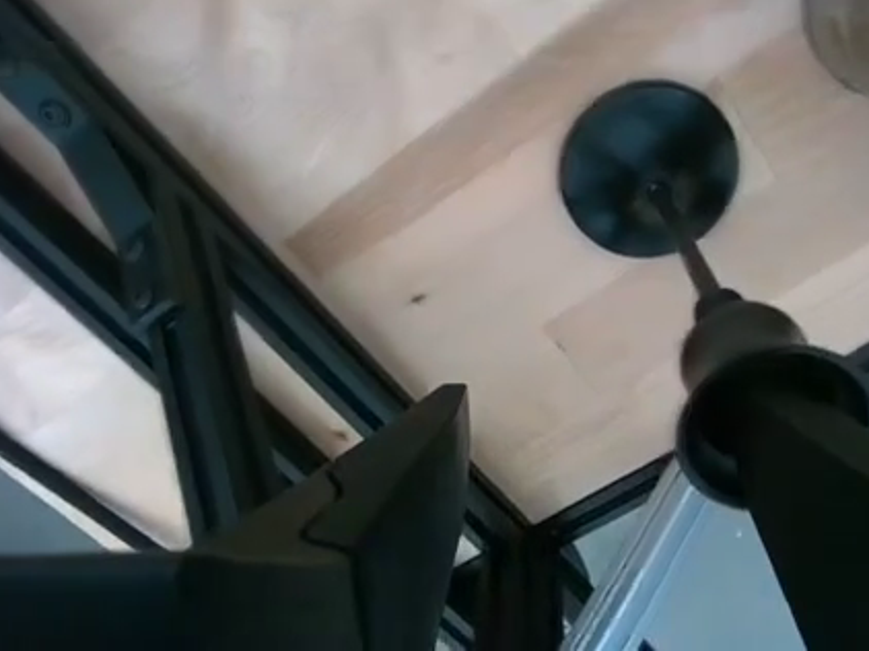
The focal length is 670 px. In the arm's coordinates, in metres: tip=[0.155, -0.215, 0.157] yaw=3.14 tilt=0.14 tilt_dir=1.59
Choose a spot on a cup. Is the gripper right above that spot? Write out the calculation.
Cup: at (744, 367)
Going straight down, the gripper lands at: (558, 136)
Error right in the image ≈ 0.022 m
Error up in the image ≈ 0.010 m, after correcting for the viewing angle (in raw pixels, the point is below the landing spot)
Image right, in the arm's axes = (cos(yaw), sin(yaw)) = (cos(3.14), sin(3.14)) = (-1.000, 0.002)
Image up, in the arm's axes = (-sin(yaw), cos(yaw)) = (-0.002, -1.000)
Move = error right × image right + error up × image up = 0.022 × (-1.000, 0.002) + 0.010 × (-0.002, -1.000) = (-0.022, -0.010) m
Target = tip + move = (0.155, -0.215) + (-0.022, -0.010) = (0.133, -0.225) m
Length of the move = √((-0.022)² + (-0.010)²) = 0.024 m
Lined up (within 0.02 m)? 0.024 ≥ 0.02, so no
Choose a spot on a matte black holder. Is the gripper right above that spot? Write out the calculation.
Matte black holder: at (647, 161)
Going straight down, the gripper lands at: (558, 136)
Error right in the image ≈ 0.034 m
Error up in the image ≈ -0.009 m
Image right, in the arm's axes = (cos(yaw), sin(yaw)) = (cos(3.14), sin(3.14)) = (-1.000, 0.002)
Image up, in the arm's axes = (-sin(yaw), cos(yaw)) = (-0.002, -1.000)
Move = error right × image right + error up × image up = 0.034 × (-1.000, 0.002) + (-0.009) × (-0.002, -1.000) = (-0.034, 0.009) m
Target = tip + move = (0.155, -0.215) + (-0.034, 0.009) = (0.121, -0.206) m
Length of the move = √((-0.034)² + 0.009²) = 0.035 m
Lined up (within 0.02 m)? 0.035 ≥ 0.02, so no
